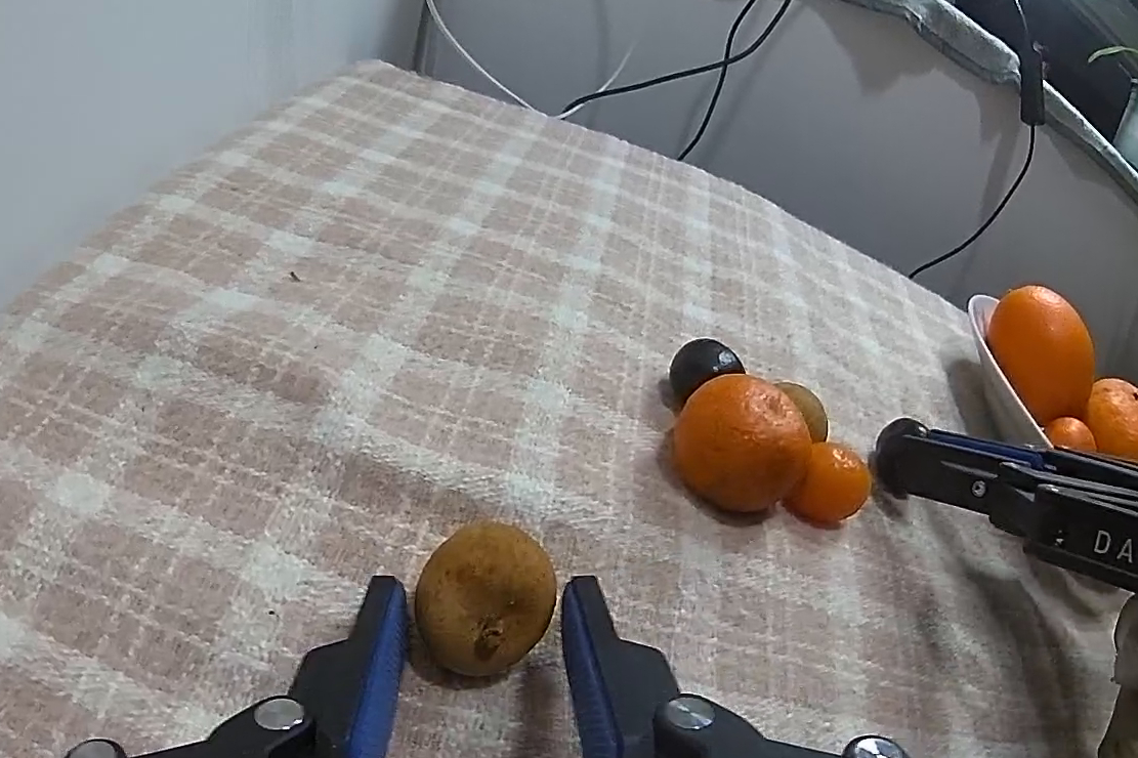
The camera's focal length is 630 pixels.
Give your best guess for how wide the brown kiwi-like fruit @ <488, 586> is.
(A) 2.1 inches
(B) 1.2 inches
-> B
